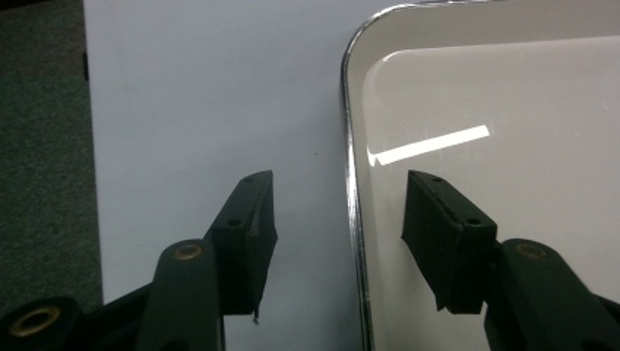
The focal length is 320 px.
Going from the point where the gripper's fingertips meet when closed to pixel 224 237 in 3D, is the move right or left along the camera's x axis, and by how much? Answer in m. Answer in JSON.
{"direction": "left", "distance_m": 0.029}

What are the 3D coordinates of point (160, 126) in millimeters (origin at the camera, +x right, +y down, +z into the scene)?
(-68, -22, 143)

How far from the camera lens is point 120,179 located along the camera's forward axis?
0.14m

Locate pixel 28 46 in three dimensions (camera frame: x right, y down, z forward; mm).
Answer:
(-930, -428, 1040)

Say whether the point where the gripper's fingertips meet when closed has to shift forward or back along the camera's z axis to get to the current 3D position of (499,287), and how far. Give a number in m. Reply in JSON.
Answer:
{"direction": "back", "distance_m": 0.047}

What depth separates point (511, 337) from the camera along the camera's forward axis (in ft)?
0.20

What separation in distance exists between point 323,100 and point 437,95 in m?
0.05

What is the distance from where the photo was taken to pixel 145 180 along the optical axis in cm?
13.7

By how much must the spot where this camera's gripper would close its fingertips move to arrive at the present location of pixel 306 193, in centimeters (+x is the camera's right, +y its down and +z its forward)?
(-1.1, 0.0, 1.9)

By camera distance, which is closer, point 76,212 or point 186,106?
point 186,106

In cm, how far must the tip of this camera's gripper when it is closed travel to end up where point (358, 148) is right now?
2.7

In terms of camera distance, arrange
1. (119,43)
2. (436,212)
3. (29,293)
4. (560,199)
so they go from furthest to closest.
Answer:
(29,293) > (119,43) > (560,199) > (436,212)

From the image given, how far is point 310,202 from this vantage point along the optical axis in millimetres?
132

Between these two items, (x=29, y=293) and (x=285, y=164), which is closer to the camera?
(x=285, y=164)

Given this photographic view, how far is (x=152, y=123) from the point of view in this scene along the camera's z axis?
144mm

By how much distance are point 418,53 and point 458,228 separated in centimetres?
10.0

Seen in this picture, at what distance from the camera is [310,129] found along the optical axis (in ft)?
0.46

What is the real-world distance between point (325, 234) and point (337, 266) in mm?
13

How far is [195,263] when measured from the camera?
65mm

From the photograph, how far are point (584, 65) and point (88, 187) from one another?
1.08m

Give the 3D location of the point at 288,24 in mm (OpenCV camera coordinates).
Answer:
(-11, -74, 155)

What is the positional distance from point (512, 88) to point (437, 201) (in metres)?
0.09

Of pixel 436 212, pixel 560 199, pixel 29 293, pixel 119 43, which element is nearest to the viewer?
pixel 436 212

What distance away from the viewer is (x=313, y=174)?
135mm

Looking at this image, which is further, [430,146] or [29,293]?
[29,293]

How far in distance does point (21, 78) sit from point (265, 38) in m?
1.27

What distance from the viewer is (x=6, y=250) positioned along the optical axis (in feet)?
2.89
